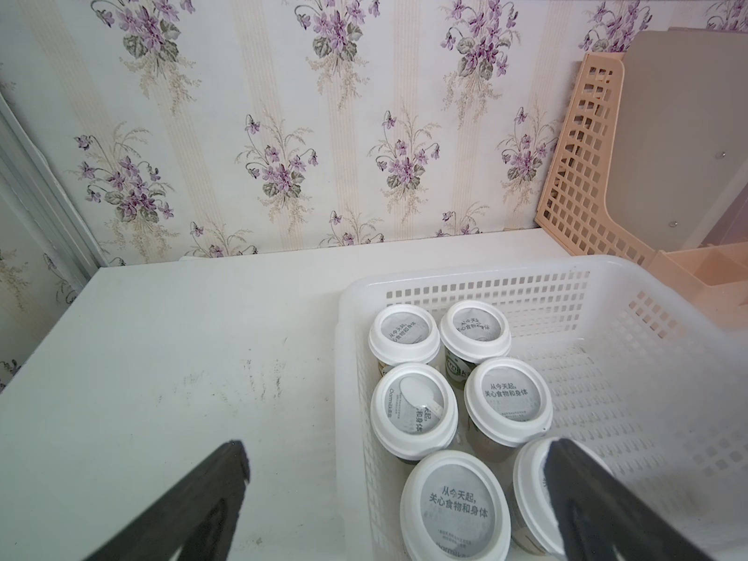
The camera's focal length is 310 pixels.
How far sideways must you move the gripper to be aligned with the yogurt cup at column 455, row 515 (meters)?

Maybe 0.037 meters to the right.

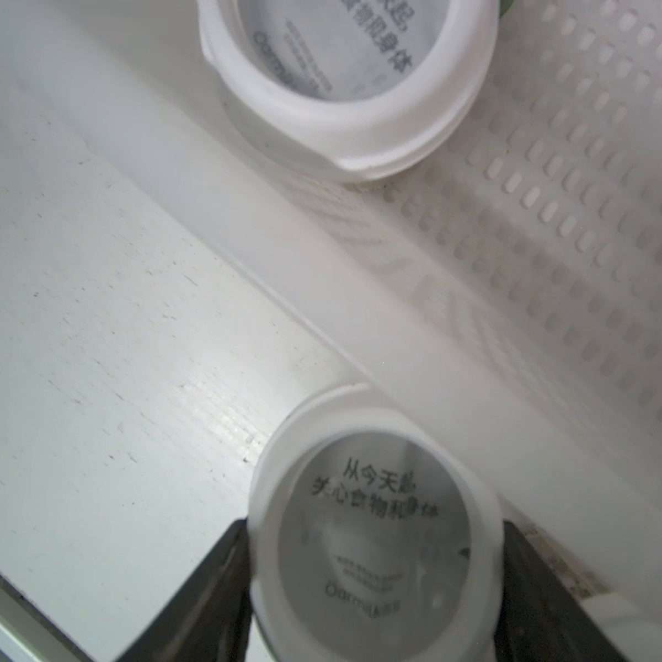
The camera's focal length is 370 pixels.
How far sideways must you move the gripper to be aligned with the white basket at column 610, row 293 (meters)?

Maybe 0.104 meters to the right.

